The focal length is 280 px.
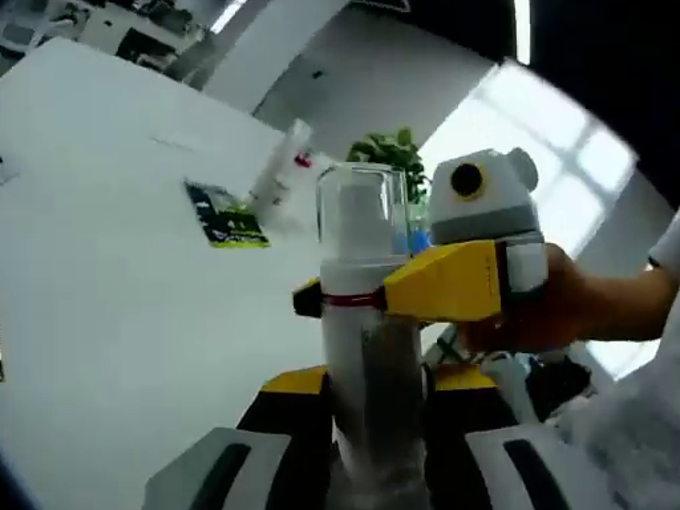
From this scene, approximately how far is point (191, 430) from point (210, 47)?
2.255 meters

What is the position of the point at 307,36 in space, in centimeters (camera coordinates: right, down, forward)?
(-43.7, -229.3, 232.7)

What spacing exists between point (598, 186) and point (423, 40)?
244.1 cm

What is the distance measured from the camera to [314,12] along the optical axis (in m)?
2.116

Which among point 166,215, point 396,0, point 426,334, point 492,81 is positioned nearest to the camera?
point 166,215

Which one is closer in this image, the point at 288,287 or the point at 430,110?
the point at 288,287

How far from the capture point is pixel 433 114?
7.811 ft

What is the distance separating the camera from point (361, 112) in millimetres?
2734

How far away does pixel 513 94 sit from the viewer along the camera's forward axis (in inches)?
78.56

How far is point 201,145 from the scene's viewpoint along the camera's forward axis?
1.818 feet

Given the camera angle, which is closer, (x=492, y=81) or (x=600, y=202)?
(x=600, y=202)

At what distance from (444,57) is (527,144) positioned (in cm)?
131.6

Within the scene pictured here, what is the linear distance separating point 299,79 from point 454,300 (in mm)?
3881

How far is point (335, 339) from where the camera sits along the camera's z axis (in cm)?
8.6

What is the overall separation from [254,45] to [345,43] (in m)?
1.343

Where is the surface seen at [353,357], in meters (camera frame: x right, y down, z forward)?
(0.004, 0.032, 0.083)

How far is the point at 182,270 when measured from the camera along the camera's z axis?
0.286m

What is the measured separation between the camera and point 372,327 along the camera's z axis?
8.2cm

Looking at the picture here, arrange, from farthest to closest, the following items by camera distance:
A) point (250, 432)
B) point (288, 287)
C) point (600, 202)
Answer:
1. point (600, 202)
2. point (288, 287)
3. point (250, 432)

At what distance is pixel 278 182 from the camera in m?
0.453

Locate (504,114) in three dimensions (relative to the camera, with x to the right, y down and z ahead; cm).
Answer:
(149.9, -130.6, 205.9)

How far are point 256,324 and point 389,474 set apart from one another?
251 mm
